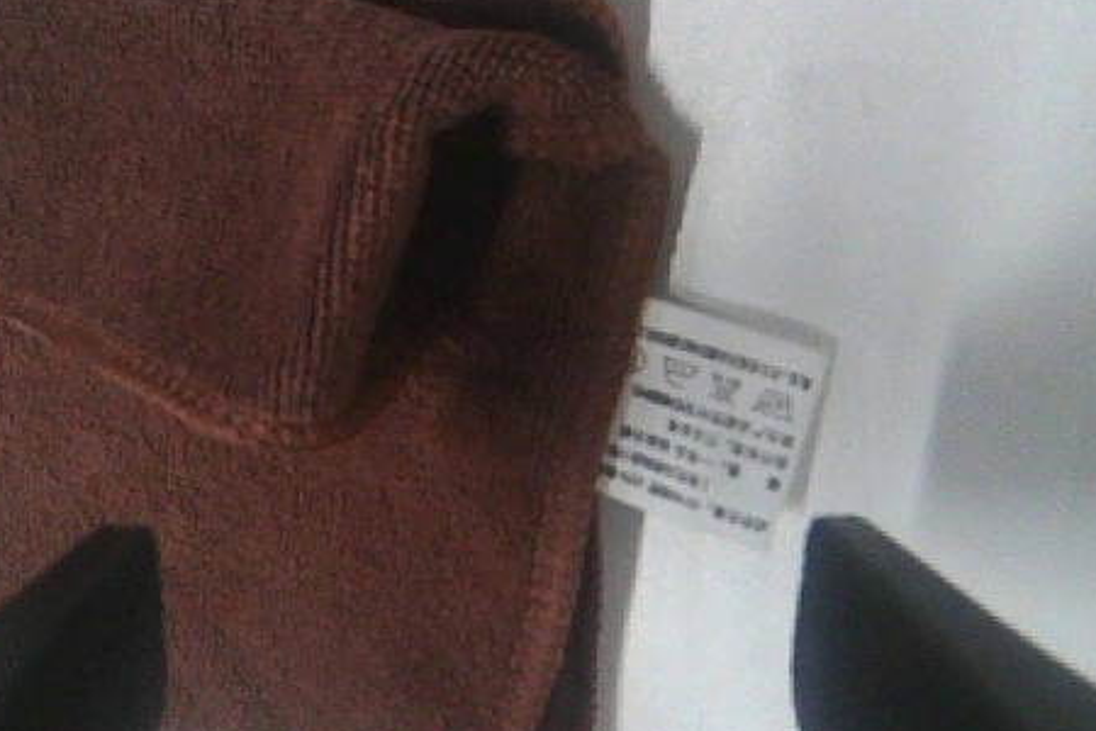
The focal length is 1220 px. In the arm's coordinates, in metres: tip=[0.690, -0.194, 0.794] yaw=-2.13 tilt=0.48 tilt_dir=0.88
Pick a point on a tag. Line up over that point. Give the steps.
Tag: at (719, 408)
Where the gripper would land: (583, 488)
Error right in the picture: about 0.013 m
Error up in the picture: about 0.009 m
Picture right, in the arm's axes = (cos(yaw), sin(yaw)) = (cos(-2.13), sin(-2.13)) = (-0.531, -0.848)
Picture up, in the arm's axes = (-sin(yaw), cos(yaw)) = (0.848, -0.531)
Move = error right * picture right + error up * picture up = 0.013 * (-0.531, -0.848) + 0.009 * (0.848, -0.531) = (0.001, -0.016) m
Target = tip + move = (0.690, -0.194) + (0.001, -0.016) = (0.691, -0.210) m
Distance to move = sqrt(0.001^2 + (-0.016)^2) = 0.016 m
Lined up already (within 0.02 m)? 0.016 < 0.02, so yes
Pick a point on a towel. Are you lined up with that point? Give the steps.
Towel: at (242, 103)
Where the gripper would land: (583, 488)
Error right in the picture: about -0.046 m
Error up in the picture: about 0.043 m
Picture right, in the arm's axes = (cos(yaw), sin(yaw)) = (cos(-2.13), sin(-2.13)) = (-0.531, -0.848)
Picture up, in the arm's axes = (-sin(yaw), cos(yaw)) = (0.848, -0.531)
Move = error right * picture right + error up * picture up = -0.046 * (-0.531, -0.848) + 0.043 * (0.848, -0.531) = (0.061, 0.016) m
Target = tip + move = (0.690, -0.194) + (0.061, 0.016) = (0.751, -0.178) m
Distance to move = sqrt(0.061^2 + 0.016^2) = 0.063 m
Lined up (within 0.02 m)? 0.063 >= 0.02, so no
